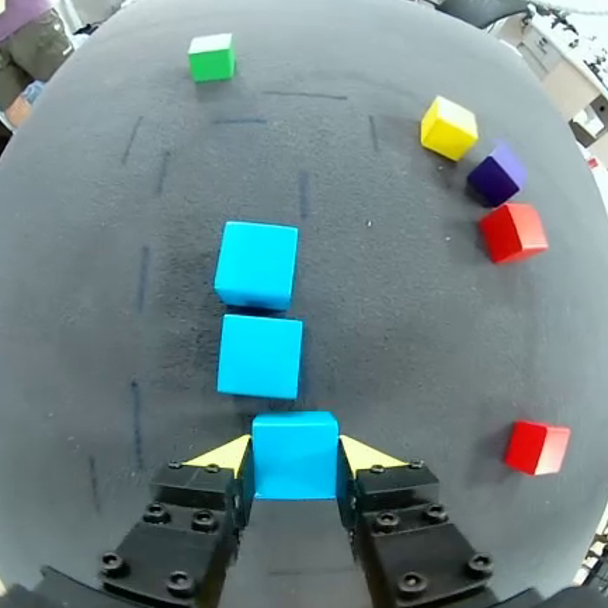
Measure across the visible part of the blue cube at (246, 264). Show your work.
Physical span ≈ 3.0 cm
Edge pixels: (218, 261), (293, 269)
Span in the image = √((293 − 218)² + (269 − 261)²) = 75 px
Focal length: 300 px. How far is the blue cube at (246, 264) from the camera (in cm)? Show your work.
Distance from the camera = focal length × physical span / span in the image = 300 × 3.0 / 75 = 12.0 cm
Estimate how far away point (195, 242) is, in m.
0.14
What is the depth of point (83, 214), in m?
0.14
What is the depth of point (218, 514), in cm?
6.2
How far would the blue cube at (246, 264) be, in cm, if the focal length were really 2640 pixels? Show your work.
Distance from the camera = focal length × physical span / span in the image = 2640 × 3.0 / 75 = 105.6 cm
